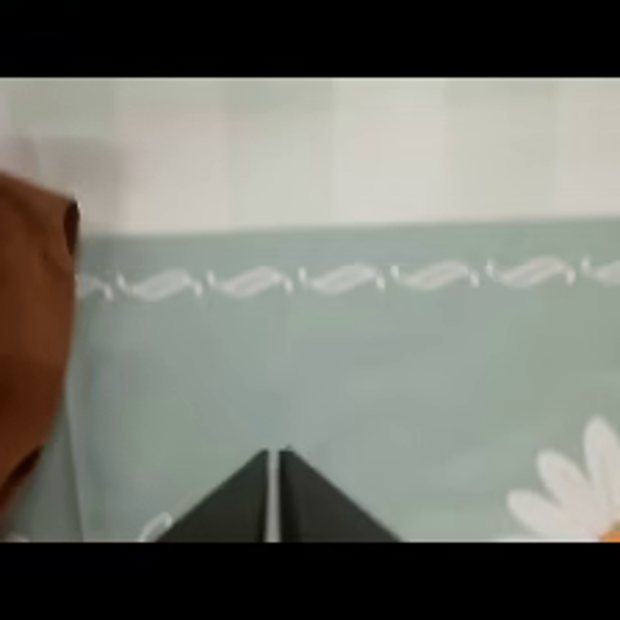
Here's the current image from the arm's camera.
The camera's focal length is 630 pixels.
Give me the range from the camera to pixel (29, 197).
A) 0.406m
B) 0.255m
B) 0.255m
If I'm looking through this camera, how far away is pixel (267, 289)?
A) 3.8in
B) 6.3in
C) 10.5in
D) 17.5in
C) 10.5in
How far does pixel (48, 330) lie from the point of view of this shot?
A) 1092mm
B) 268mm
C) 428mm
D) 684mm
B) 268mm
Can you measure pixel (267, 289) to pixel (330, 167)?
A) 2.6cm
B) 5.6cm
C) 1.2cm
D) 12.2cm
B) 5.6cm
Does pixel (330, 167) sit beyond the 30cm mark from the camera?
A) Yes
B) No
B) No
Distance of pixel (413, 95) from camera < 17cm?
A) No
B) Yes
A) No
